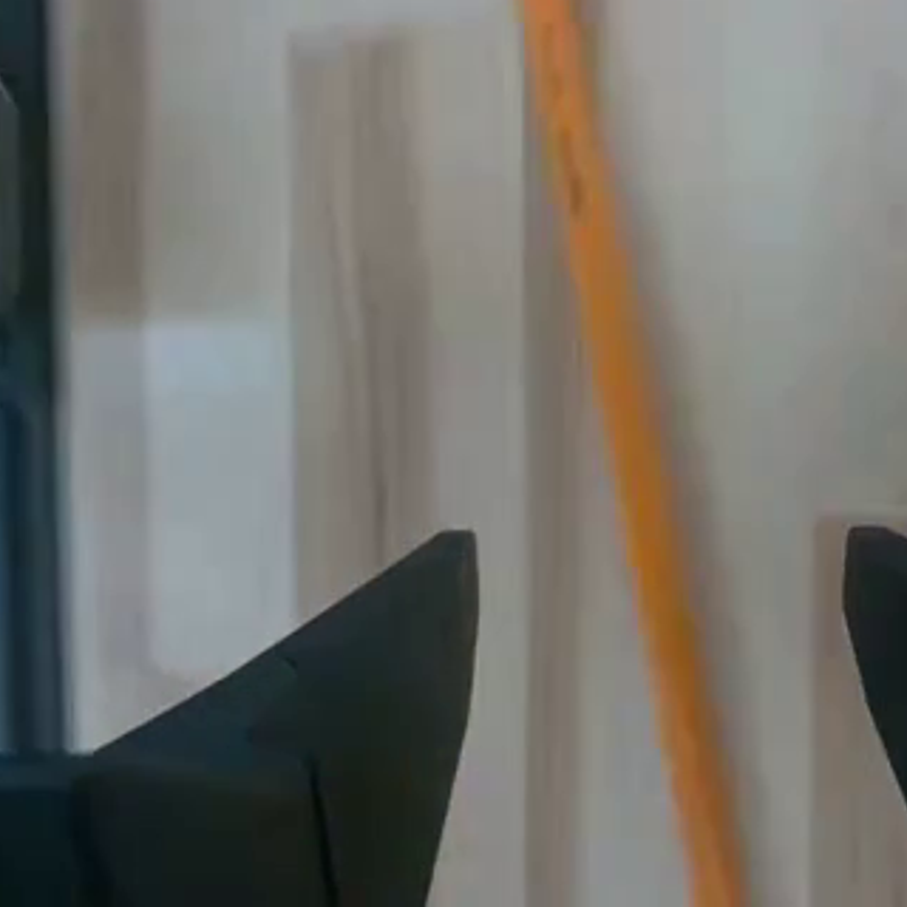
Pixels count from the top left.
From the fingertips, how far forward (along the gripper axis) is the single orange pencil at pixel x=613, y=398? 2.7 cm
